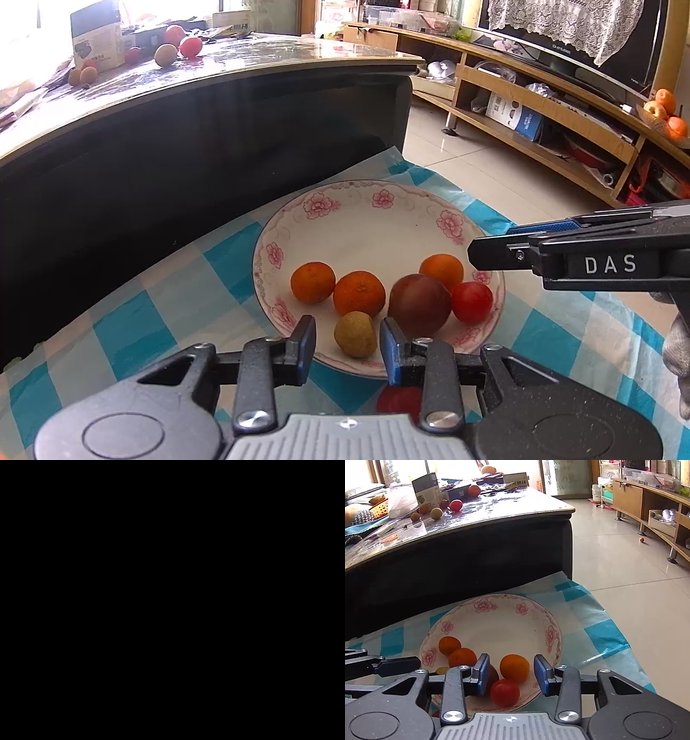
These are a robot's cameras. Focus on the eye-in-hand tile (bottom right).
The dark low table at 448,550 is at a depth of 0.274 m.
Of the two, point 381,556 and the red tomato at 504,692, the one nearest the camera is the red tomato at 504,692.
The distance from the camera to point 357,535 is 0.553 m.
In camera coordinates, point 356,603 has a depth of 0.304 m.
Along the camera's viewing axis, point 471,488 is 0.558 m out.
